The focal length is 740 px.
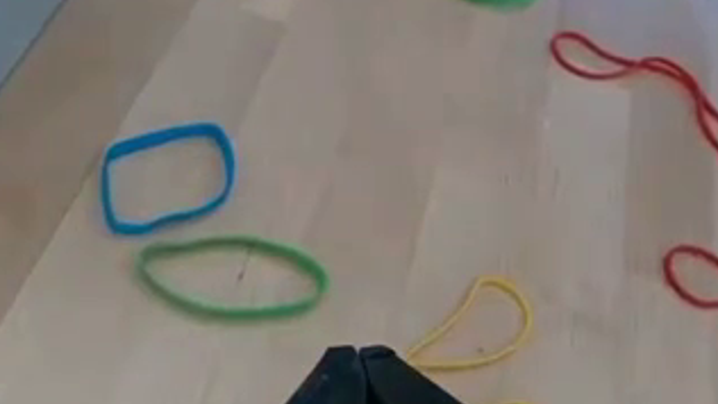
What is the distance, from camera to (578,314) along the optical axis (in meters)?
0.326

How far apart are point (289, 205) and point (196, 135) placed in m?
0.053

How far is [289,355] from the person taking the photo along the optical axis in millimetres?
275

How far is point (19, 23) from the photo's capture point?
0.302m

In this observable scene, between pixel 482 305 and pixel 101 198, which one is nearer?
pixel 101 198

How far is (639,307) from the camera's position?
0.339m

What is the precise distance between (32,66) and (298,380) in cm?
18.4

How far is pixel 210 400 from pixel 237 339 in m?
0.027

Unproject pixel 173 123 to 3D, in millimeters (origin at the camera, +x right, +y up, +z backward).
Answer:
(-83, 35, -324)

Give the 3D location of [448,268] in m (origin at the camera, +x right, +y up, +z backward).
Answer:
(0.037, -0.029, -0.321)

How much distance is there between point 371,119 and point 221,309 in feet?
0.425

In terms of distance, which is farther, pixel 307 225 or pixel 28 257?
pixel 307 225

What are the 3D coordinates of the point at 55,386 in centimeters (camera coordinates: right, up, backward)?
(-10.6, -6.4, -24.2)

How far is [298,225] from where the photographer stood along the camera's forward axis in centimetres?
31.1

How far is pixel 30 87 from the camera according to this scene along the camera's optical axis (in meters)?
0.313

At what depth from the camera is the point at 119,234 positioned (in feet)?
0.932

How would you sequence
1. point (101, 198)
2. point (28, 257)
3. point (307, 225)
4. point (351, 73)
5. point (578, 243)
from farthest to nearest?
1. point (351, 73)
2. point (578, 243)
3. point (307, 225)
4. point (101, 198)
5. point (28, 257)

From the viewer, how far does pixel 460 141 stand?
368 mm

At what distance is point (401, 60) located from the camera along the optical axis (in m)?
0.390

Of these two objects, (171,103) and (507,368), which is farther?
(171,103)

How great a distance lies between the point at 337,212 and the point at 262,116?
2.34 inches

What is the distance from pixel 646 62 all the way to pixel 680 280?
14.5cm

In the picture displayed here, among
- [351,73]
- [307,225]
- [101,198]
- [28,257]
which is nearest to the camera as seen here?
[28,257]
